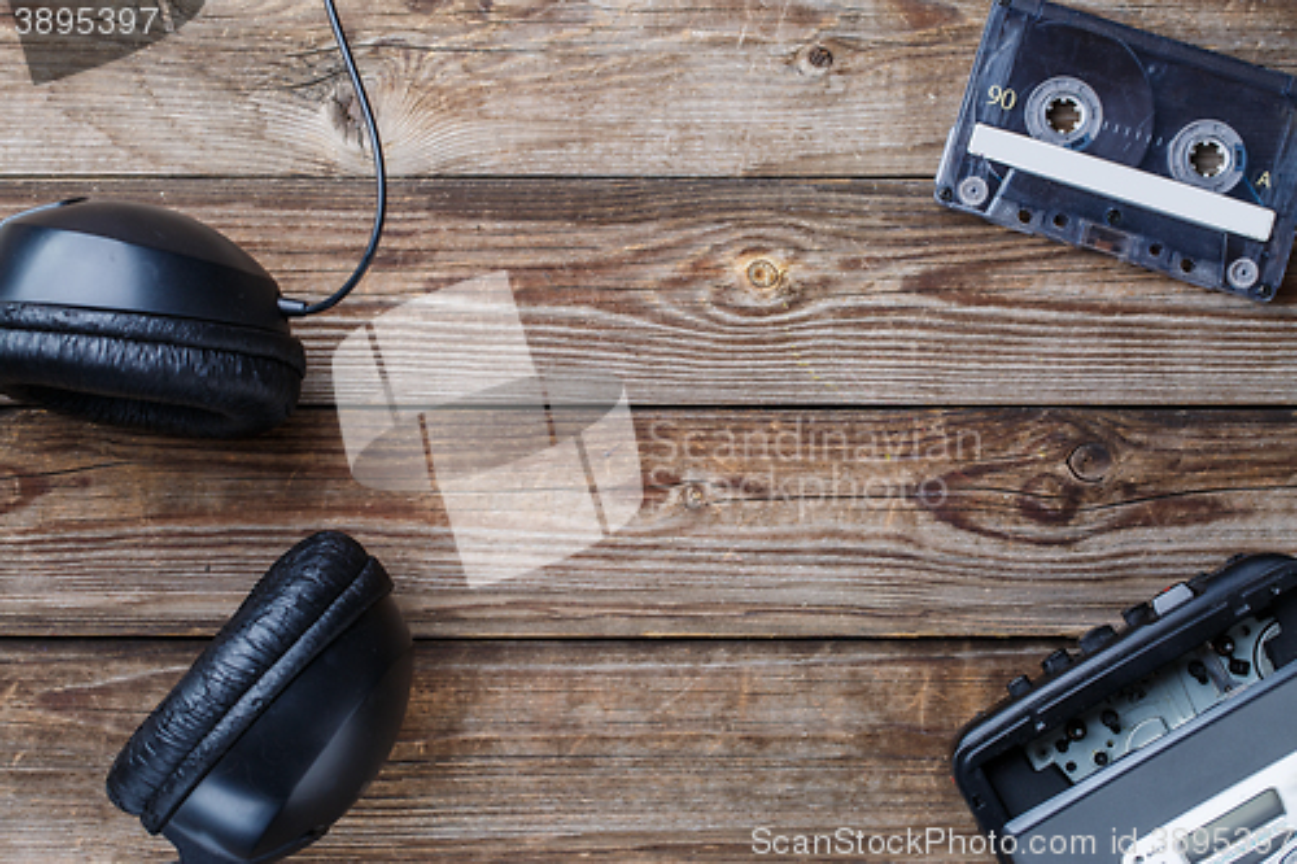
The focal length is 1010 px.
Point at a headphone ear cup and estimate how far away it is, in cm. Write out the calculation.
Pixel: (247, 670)
Endpoints: (120, 805), (361, 548)
Span in pixels = sqrt((361 - 120)**2 + (805 - 548)**2) = 352 px
True span ~ 9.3 cm
Depth = focal length * true span / span in pixels = 1010 * 9.3 / 352 = 26.7 cm
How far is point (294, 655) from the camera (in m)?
0.266
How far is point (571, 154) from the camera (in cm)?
34.1
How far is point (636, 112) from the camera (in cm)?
34.1
